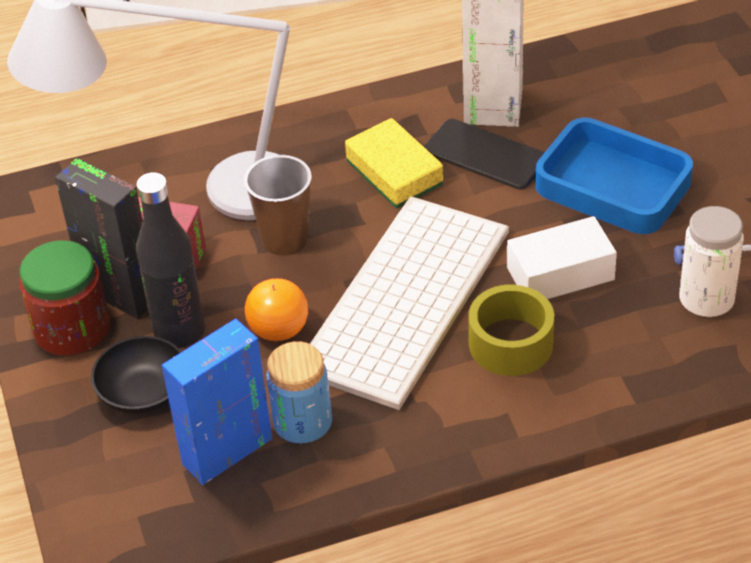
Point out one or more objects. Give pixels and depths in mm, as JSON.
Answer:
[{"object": "phone", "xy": [484, 153], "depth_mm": 2226}, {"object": "jar", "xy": [298, 392], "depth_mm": 1870}]

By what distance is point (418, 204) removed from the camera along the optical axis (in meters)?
2.16

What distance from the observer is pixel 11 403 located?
1991mm

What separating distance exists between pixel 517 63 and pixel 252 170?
1.191 ft

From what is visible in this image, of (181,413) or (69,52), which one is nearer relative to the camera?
(181,413)

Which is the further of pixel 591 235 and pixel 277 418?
pixel 591 235

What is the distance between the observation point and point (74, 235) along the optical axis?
6.668ft

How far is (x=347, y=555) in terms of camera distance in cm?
280.8

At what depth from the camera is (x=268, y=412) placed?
196.5cm

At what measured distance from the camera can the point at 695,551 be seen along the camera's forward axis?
109.50 inches

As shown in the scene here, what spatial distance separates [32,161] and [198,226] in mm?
1459

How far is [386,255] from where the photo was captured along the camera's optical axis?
2.10 m

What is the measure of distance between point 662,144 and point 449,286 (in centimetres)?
34.1

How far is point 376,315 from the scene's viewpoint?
2035 millimetres

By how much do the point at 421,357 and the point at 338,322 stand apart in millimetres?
108

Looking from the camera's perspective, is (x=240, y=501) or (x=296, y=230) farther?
(x=296, y=230)

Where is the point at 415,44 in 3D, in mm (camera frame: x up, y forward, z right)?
(488, 3673, 82)

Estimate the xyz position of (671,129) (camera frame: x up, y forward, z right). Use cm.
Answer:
(19.1, 225.2, 37.4)
